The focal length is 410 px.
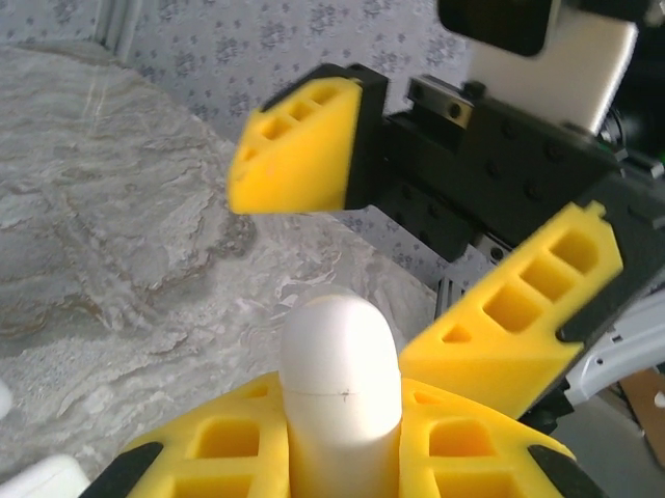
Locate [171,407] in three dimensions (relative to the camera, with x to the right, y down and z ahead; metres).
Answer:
(-0.137, 0.130, 0.334)

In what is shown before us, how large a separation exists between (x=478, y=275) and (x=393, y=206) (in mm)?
602

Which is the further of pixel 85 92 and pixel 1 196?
pixel 85 92

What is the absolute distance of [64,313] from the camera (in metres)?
0.337

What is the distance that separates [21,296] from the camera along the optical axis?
12.92 inches

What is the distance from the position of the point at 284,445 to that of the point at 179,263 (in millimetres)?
412

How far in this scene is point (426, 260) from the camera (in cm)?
75.8

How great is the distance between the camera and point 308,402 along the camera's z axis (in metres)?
0.066

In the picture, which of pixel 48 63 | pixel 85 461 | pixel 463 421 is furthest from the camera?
pixel 48 63

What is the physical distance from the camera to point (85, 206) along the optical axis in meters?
0.424

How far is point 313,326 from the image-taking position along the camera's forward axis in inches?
2.74

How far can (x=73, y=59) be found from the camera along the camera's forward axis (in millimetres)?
590

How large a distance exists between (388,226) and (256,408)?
2.248 feet

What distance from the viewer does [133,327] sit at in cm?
36.3

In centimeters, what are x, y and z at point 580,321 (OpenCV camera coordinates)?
(5.4, 1.6, 9.1)

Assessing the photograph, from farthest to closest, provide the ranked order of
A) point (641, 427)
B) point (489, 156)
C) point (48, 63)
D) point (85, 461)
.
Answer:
1. point (641, 427)
2. point (48, 63)
3. point (85, 461)
4. point (489, 156)

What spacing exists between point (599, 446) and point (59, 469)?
0.730m

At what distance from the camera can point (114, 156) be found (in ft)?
1.638

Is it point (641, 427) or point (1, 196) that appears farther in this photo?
point (641, 427)

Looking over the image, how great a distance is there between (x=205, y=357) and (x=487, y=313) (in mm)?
334

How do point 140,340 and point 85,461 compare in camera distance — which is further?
point 140,340

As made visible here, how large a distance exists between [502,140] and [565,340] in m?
0.077

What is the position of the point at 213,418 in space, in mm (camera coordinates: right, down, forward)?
(-21, 29, 69)
